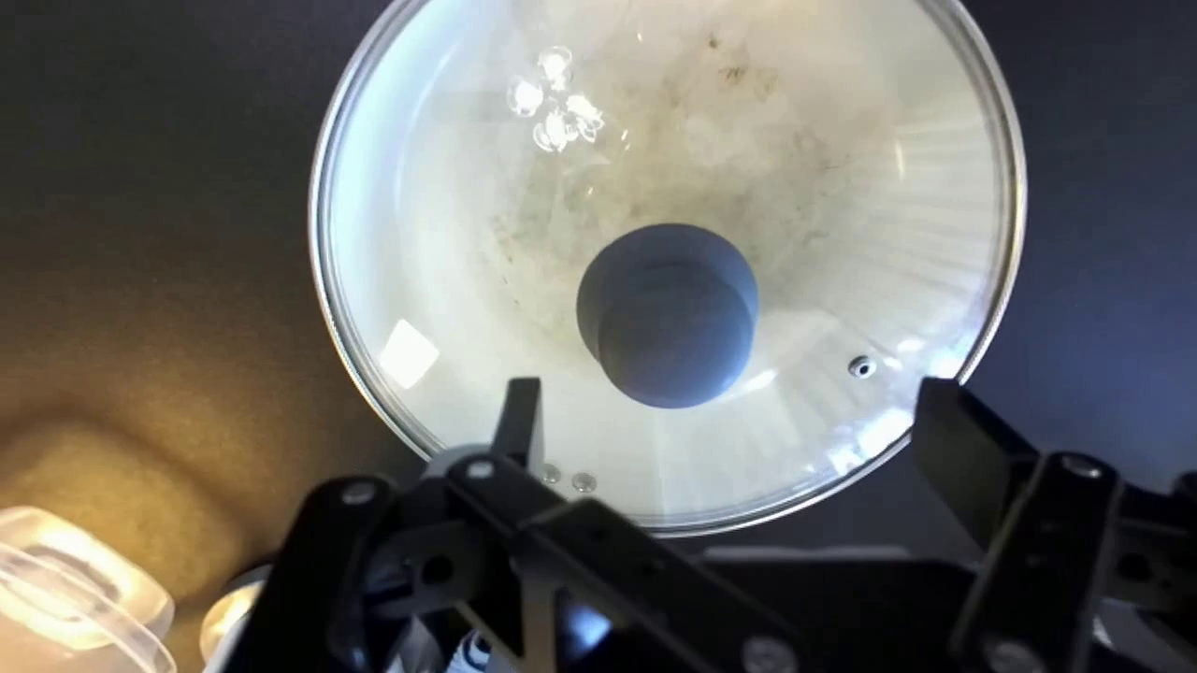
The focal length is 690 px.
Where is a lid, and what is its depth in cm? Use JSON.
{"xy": [468, 234], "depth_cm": 33.0}
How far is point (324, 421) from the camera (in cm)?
39.1
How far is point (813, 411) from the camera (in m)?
0.339
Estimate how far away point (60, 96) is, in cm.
30.1
